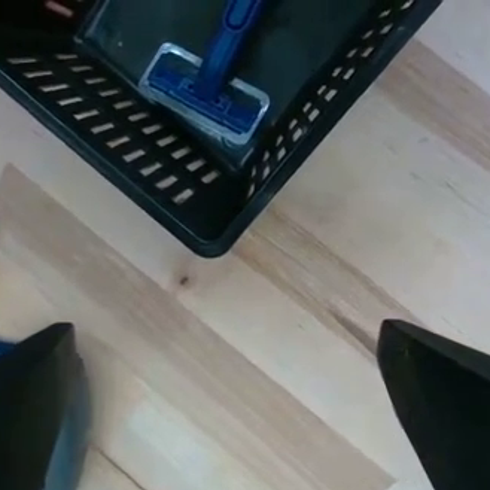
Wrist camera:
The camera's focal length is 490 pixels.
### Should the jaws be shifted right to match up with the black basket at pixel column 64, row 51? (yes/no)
no

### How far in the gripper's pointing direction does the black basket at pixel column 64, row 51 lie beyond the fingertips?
Still 9.8 centimeters.

